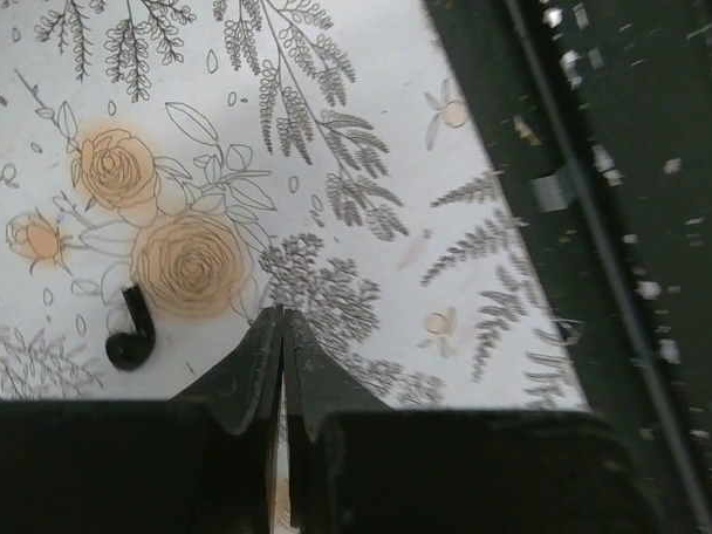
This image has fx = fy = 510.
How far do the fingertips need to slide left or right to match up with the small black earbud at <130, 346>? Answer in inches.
Left: 2.2 in
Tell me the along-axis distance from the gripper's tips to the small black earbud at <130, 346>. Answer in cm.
1.2 cm
